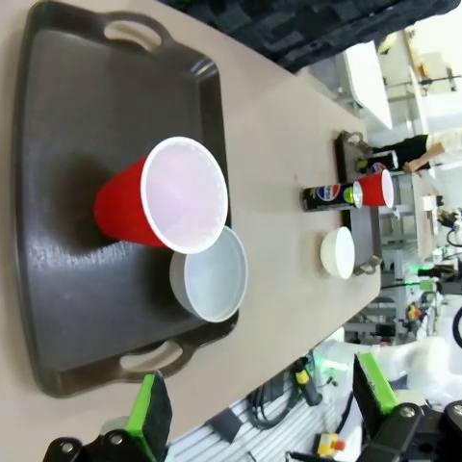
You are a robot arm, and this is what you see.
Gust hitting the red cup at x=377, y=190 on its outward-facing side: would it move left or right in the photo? left
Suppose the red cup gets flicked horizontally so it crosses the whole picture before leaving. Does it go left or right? left
